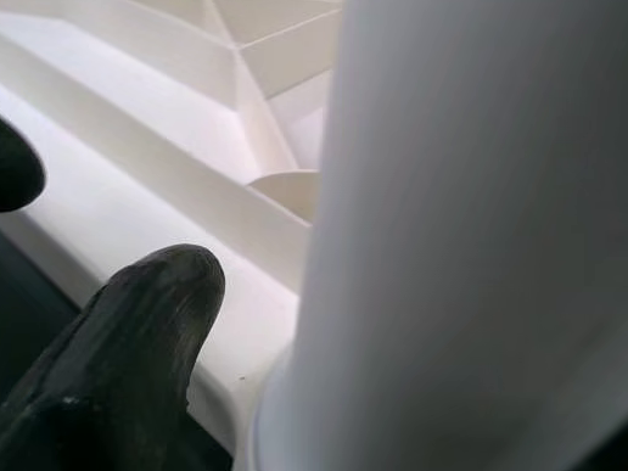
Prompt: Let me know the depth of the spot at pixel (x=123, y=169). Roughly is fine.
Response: That's 16 centimetres.

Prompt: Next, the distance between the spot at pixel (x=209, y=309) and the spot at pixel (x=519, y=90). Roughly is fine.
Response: They're about 7 centimetres apart.

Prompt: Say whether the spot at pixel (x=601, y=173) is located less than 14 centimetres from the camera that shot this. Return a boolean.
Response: true

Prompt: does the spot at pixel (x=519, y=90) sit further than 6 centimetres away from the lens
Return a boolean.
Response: true

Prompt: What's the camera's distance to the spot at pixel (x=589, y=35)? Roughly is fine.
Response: About 7 centimetres.

